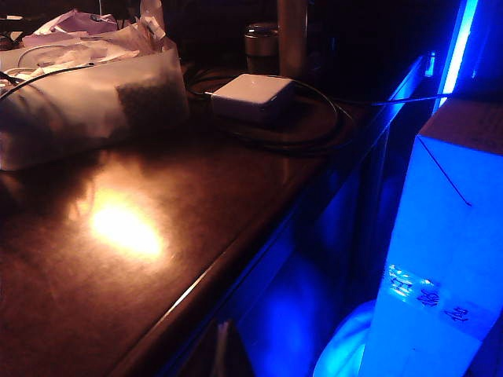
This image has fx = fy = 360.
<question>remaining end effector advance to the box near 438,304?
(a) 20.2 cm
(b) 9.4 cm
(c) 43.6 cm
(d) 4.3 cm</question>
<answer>(a) 20.2 cm</answer>
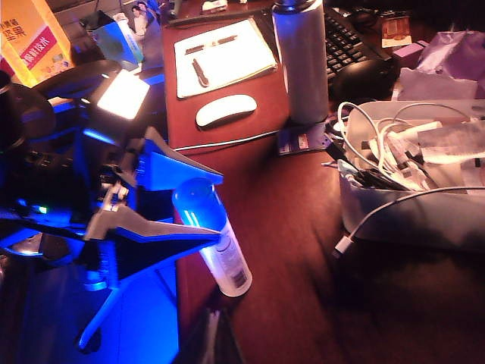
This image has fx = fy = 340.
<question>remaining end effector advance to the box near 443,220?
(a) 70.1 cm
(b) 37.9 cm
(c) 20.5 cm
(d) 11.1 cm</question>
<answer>(c) 20.5 cm</answer>
